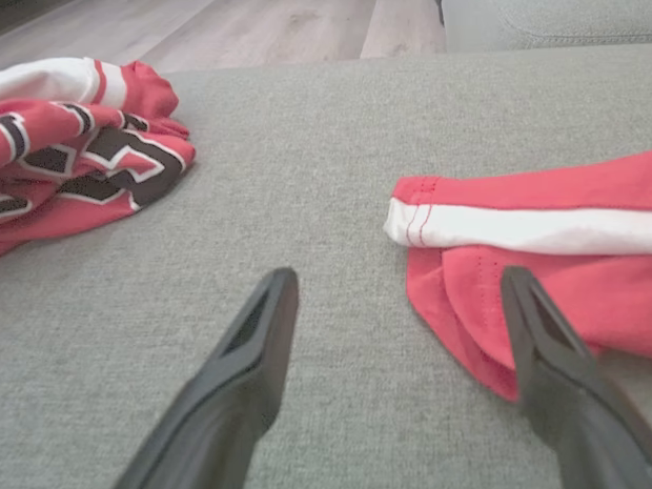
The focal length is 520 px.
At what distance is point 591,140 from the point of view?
0.777 feet

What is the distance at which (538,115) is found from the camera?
0.27 meters

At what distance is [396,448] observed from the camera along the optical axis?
0.471ft

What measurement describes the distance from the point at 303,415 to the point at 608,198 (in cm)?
12.2

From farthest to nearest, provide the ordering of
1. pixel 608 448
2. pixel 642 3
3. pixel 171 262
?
1. pixel 642 3
2. pixel 171 262
3. pixel 608 448

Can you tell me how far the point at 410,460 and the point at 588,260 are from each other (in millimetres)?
85

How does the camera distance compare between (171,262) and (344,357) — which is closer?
(344,357)

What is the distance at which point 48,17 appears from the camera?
2361 mm

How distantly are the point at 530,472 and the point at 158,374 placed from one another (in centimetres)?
12.0

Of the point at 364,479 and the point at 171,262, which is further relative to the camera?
the point at 171,262

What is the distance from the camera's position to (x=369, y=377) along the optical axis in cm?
16.1

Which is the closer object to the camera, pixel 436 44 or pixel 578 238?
pixel 578 238

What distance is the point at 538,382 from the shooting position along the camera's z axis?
0.08 metres

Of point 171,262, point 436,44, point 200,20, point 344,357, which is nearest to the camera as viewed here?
point 344,357

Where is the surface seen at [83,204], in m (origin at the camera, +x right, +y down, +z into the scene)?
(-0.109, -0.018, 0.250)

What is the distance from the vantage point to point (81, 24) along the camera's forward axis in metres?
2.19

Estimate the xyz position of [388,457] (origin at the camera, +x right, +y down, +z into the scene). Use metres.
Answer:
(0.018, 0.059, 0.142)

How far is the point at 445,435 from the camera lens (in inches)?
5.62

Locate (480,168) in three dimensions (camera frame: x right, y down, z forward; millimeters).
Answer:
(72, -35, 233)

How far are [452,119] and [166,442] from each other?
0.807ft

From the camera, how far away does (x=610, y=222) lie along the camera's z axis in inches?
6.10

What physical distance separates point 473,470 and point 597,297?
0.206ft

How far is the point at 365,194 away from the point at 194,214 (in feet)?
0.26
